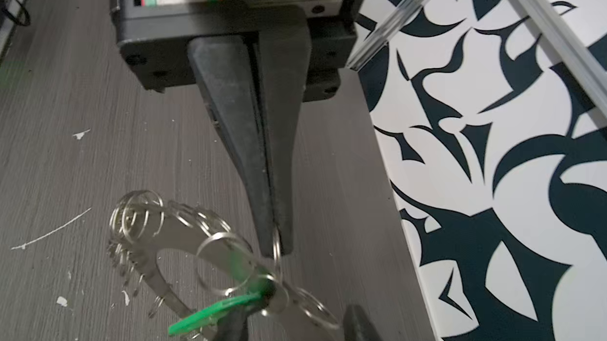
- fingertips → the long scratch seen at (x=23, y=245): 39.4 centimeters
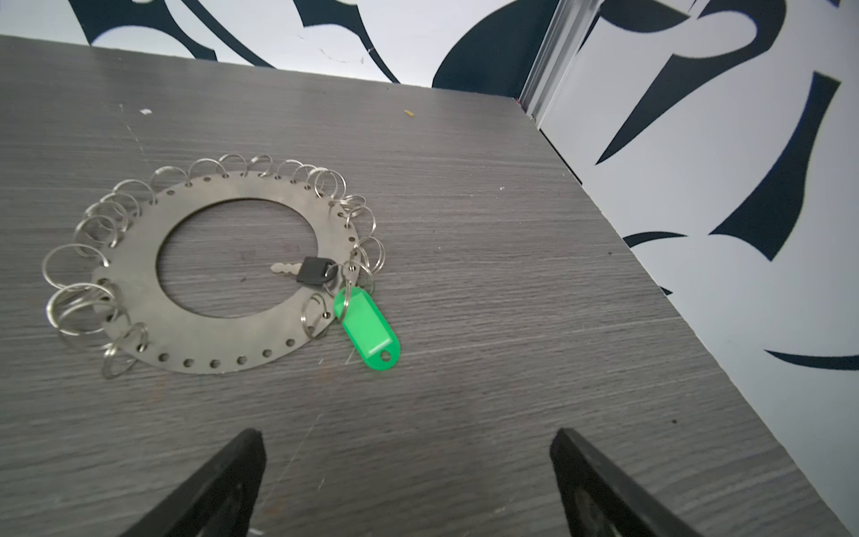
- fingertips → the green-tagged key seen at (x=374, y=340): 6.7 centimeters
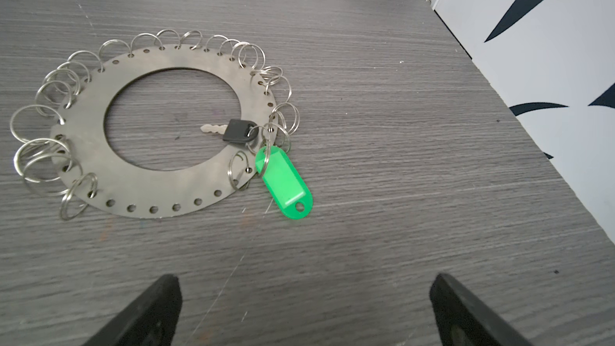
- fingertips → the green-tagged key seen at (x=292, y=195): 6.4 centimeters
